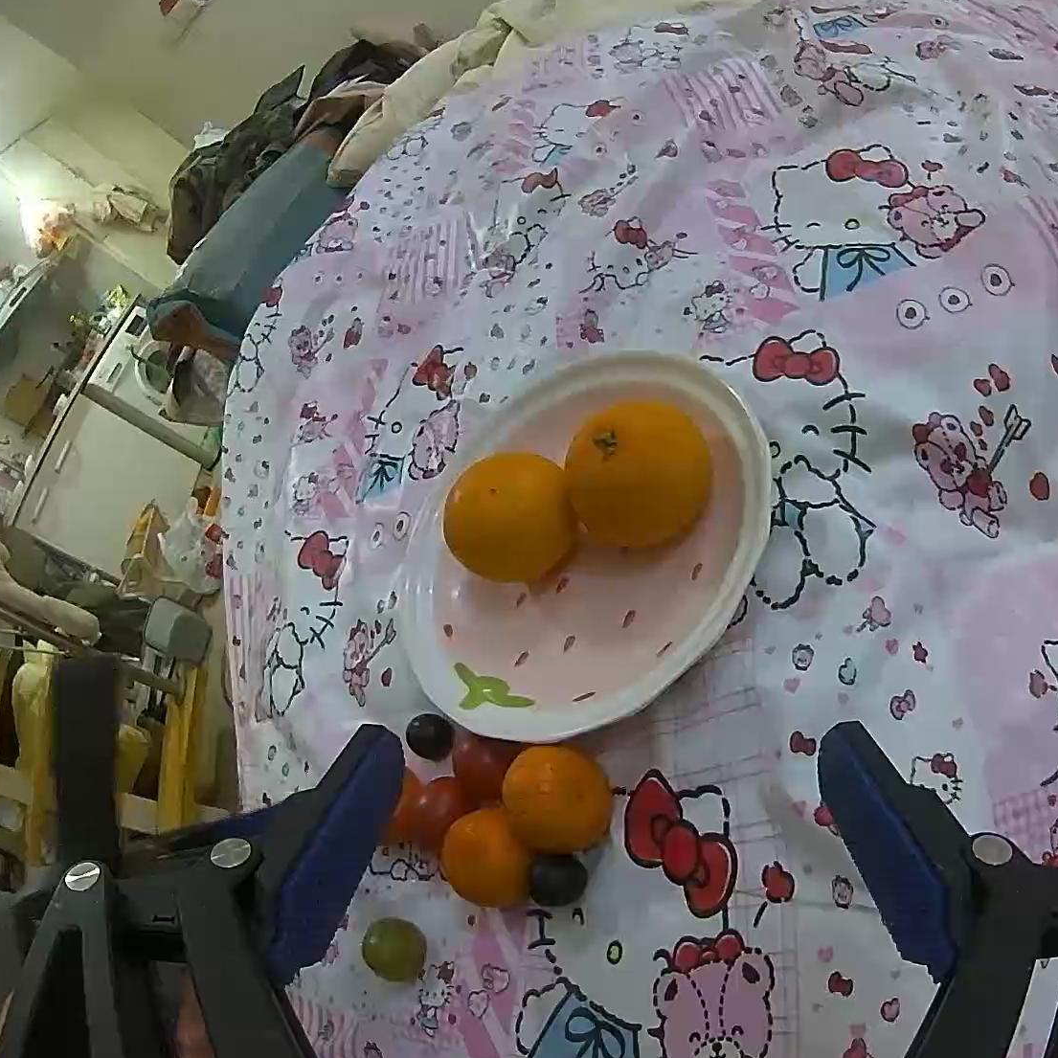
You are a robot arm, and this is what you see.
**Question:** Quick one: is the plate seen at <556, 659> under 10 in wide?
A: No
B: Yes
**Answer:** B

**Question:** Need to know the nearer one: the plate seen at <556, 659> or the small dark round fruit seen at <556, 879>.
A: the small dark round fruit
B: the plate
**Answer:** A

